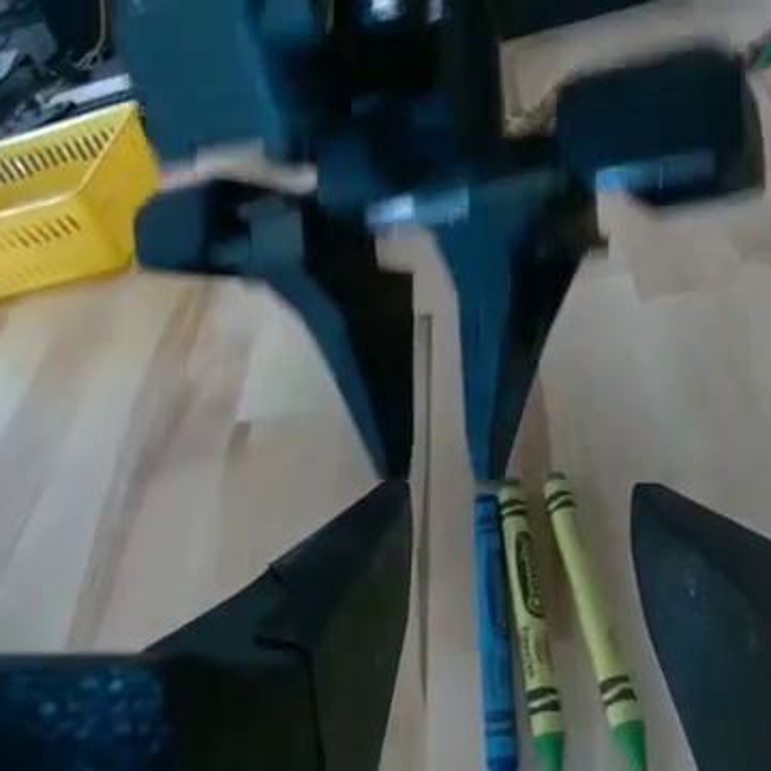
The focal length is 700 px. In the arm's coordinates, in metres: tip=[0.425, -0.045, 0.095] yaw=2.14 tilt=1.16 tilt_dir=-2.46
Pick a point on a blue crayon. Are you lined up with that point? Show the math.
Blue crayon: at (493, 611)
Going straight down, the gripper lands at: (596, 739)
Gap right in the picture ≈ -0.025 m
Gap up in the picture ≈ 0.036 m
Picture right, in the arm's axes = (cos(yaw), sin(yaw)) = (cos(2.14), sin(2.14)) = (-0.539, 0.842)
Picture up, in the arm's axes = (-sin(yaw), cos(yaw)) = (-0.842, -0.539)
Move = gap right · picture right + gap up · picture up = -0.025 · (-0.539, 0.842) + 0.036 · (-0.842, -0.539) = (-0.017, -0.040) m
New position = tip + move = (0.425, -0.045) + (-0.017, -0.040) = (0.408, -0.085) m
Length of the move = √((-0.017)² + (-0.040)²) = 0.043 m
Lined up (within 0.02 m)? 0.043 ≥ 0.02, so no
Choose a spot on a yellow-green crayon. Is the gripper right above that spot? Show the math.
Yellow-green crayon: at (613, 677)
Going straight down, the gripper lands at: (596, 739)
Gap right in the picture ≈ 0.007 m
Gap up in the picture ≈ 0.013 m
Picture right, in the arm's axes = (cos(yaw), sin(yaw)) = (cos(2.14), sin(2.14)) = (-0.539, 0.842)
Picture up, in the arm's axes = (-sin(yaw), cos(yaw)) = (-0.842, -0.539)
Move = gap right · picture right + gap up · picture up = 0.007 · (-0.539, 0.842) + 0.013 · (-0.842, -0.539) = (-0.015, -0.001) m
New position = tip + move = (0.425, -0.045) + (-0.015, -0.001) = (0.410, -0.046) m
Length of the move = √((-0.015)² + (-0.001)²) = 0.015 m
Lined up (within 0.02 m)? 0.015 < 0.02, so yes
